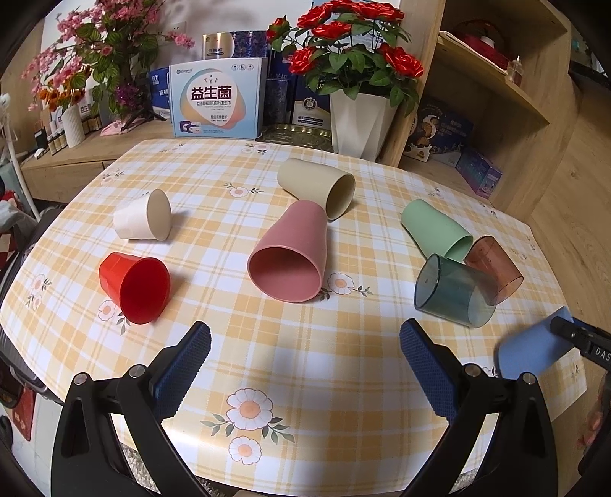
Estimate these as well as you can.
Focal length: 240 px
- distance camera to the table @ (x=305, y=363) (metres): 0.197
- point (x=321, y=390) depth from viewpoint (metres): 0.181
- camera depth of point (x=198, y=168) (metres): 0.396
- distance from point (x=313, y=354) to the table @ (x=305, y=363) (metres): 0.011
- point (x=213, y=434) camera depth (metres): 0.139
